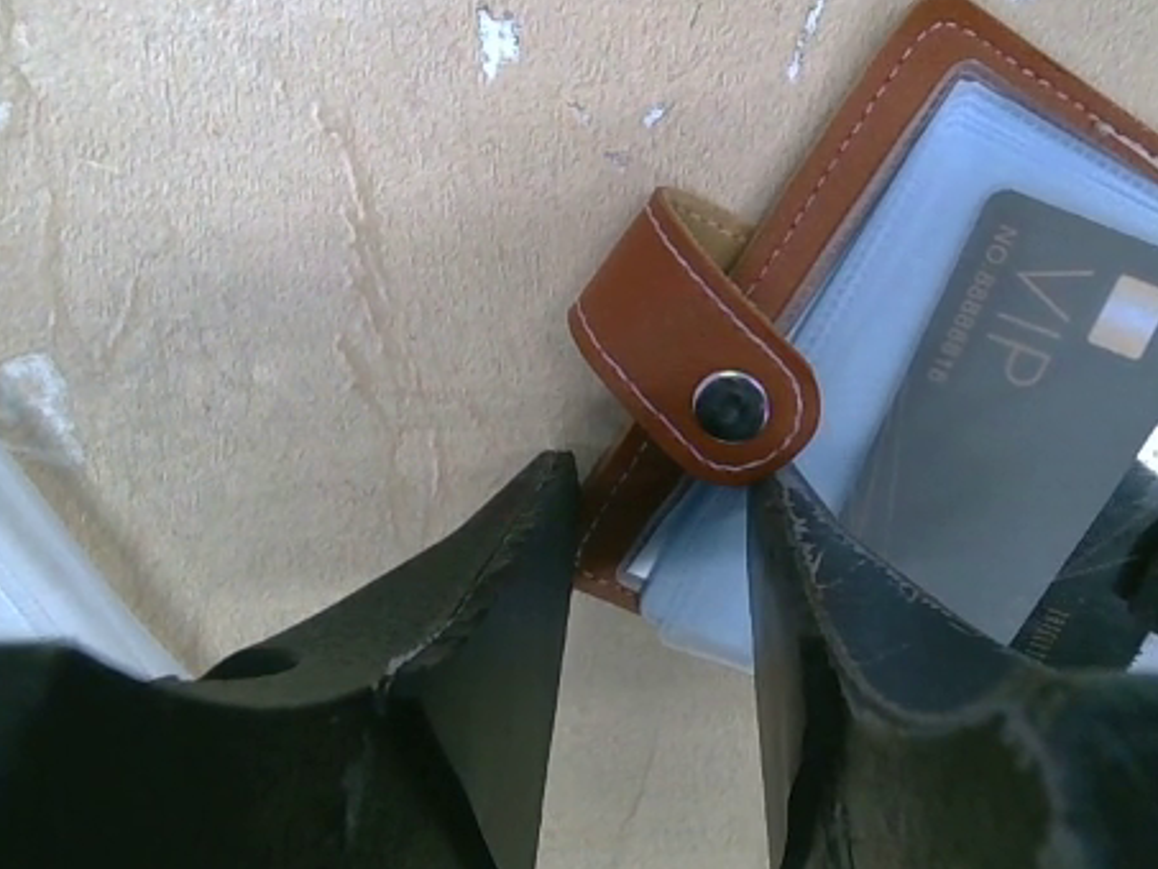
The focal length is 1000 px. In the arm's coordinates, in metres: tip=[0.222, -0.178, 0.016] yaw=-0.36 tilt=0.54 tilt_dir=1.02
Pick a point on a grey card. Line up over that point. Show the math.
Grey card: at (1046, 425)
Spot straight below the gripper: (660, 472)
Error right in the picture ≈ 0.056 m
Error up in the picture ≈ 0.008 m
Picture right, in the arm's axes = (cos(yaw), sin(yaw)) = (cos(-0.36), sin(-0.36)) = (0.936, -0.352)
Picture up, in the arm's axes = (-sin(yaw), cos(yaw)) = (0.352, 0.936)
Move = error right * picture right + error up * picture up = 0.056 * (0.936, -0.352) + 0.008 * (0.352, 0.936) = (0.055, -0.012) m
New position = tip + move = (0.222, -0.178) + (0.055, -0.012) = (0.277, -0.190) m
Length of the move = sqrt(0.055^2 + (-0.012)^2) = 0.056 m
Already lined up (within 0.02 m)? 0.056 >= 0.02, so no
